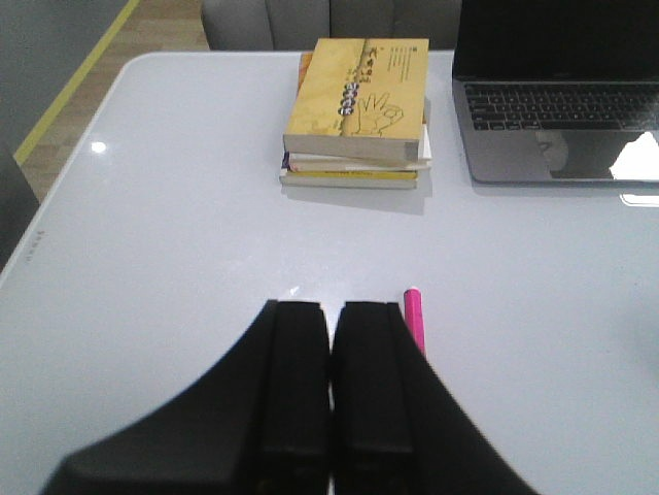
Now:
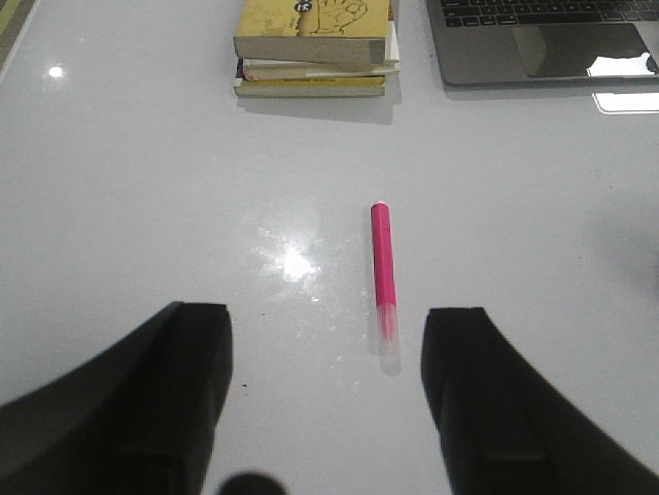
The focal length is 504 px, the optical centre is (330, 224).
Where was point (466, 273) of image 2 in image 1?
[497, 362]
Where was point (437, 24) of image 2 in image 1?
[465, 127]
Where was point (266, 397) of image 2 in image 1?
hidden
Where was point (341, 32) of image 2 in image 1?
[379, 134]
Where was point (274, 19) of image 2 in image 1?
[319, 120]
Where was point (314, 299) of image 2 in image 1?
hidden
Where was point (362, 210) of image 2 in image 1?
[396, 295]
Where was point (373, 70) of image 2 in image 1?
[406, 166]
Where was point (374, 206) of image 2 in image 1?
[407, 291]
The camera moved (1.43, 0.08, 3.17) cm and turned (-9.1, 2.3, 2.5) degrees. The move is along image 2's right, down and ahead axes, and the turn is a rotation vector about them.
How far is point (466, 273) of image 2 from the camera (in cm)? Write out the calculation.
Match in image 1: (497, 362)
Lens distortion: small
Without the rotation = (497, 362) rotated by (9.1, -2.3, -2.5) degrees = (474, 271)
Shift in x = 474 - 466 = 8 px, too small to triangulate
Estimated depth: about 40.7 cm
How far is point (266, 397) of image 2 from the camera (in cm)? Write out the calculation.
Match in image 1: hidden, so can't triangulate
Estimated depth: about 35.5 cm
